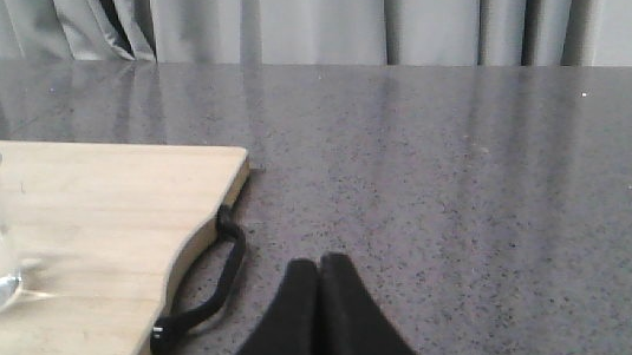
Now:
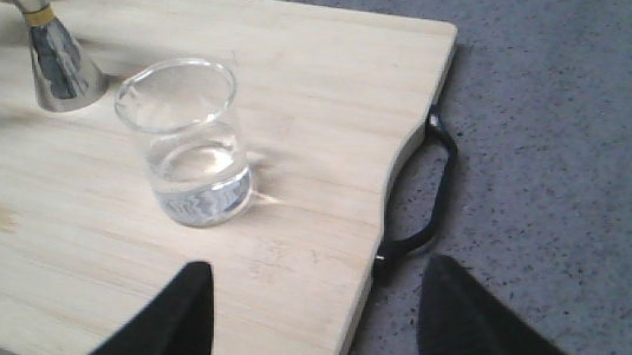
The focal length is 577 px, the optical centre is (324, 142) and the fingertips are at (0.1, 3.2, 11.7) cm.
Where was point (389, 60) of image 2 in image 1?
[182, 176]
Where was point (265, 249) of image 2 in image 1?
[29, 337]
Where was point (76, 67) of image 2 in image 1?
out of view
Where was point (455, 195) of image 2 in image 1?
[245, 278]
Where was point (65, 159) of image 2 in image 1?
out of view
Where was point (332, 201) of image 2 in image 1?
[111, 287]
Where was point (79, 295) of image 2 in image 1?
out of view
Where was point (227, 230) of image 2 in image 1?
out of view
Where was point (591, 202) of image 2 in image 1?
[365, 267]
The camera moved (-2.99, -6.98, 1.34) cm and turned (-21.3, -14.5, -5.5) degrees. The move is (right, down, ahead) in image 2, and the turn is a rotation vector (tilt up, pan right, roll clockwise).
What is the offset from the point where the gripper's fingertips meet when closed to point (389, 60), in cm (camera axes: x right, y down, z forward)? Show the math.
Same point in image 1: (182, 176)
Lens distortion: small
With the camera's turn undone = (182, 176) rotated by (21.3, 14.5, 5.5) degrees = (337, -50)
Disparity in y = -50 - 60 = -110 px
Pixels from centre = -50 - 142 = -192 px
Depth = (focal length × move down - pixels from centre × move ahead) / disparity = (577 × (-6.98) - (-192) × 1.34) / (-110) = (-4027.46 - (-257.28)) / (-110) = -3770.18 / (-110) = 34.3 cm
Right of the camera = (x - centre x) × depth / focal length = (389 - 324) × 34.3 / 577 = 3.9 cm
Down from the camera = (y - centre y) × depth / focal length = (60 - 142) × 34.3 / 577 = -4.9 cm
From the fingertips = (right, down, depth) - fingertips = (3.9, -4.9, 34.3) - (0.1, 3.2, 11.7) = (3.8, -8.1, 22.6) cm
Between the fingers? no
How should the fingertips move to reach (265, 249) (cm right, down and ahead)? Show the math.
Same point in image 1: (29, 337)
Lens distortion: small
With the camera's turn undone = (29, 337) rotated by (21.3, 14.5, 5.5) degrees = (199, 89)
Disparity in y = 89 - 249 = -160 px
Pixels from centre = 89 - 142 = -53 px
Depth = (focal length × move down - pixels from centre × move ahead) / disparity = (577 × (-6.98) - (-53) × 1.34) / (-160) = (-4027.46 - (-71.02)) / (-160) = -3956.44 / (-160) = 24.7 cm
Right of the camera = (x - centre x) × depth / focal length = (265 - 324) × 24.7 / 577 = -2.5 cm
Down from the camera = (y - centre y) × depth / focal length = (249 - 142) × 24.7 / 577 = 4.6 cm
From the fingertips = (right, down, depth) - fingertips = (-2.5, 4.6, 24.7) - (0.1, 3.2, 11.7) = (-2.6, 1.4, 13.0) cm
Between the fingers? no
